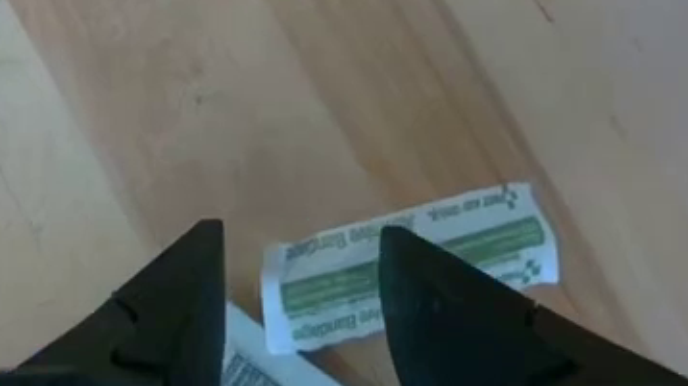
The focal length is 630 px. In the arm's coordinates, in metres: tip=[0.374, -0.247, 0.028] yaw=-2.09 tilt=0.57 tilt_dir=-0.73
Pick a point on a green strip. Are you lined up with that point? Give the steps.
Green strip: at (489, 244)
Where the gripper would land: (301, 251)
Error right in the image ~ 0.038 m
Error up in the image ~ 0.001 m
Image right, in the arm's axes = (cos(yaw), sin(yaw)) = (cos(-2.09), sin(-2.09)) = (-0.496, -0.868)
Image up, in the arm's axes = (-sin(yaw), cos(yaw)) = (0.868, -0.496)
Move = error right * image right + error up * image up = 0.038 * (-0.496, -0.868) + 0.001 * (0.868, -0.496) = (-0.018, -0.033) m
Goal = tip + move = (0.374, -0.247) + (-0.018, -0.033) = (0.356, -0.280) m
Distance to move = sqrt((-0.018)**2 + (-0.033)**2) = 0.038 m
Lined up (within 0.02 m)? 0.038 >= 0.02, so no
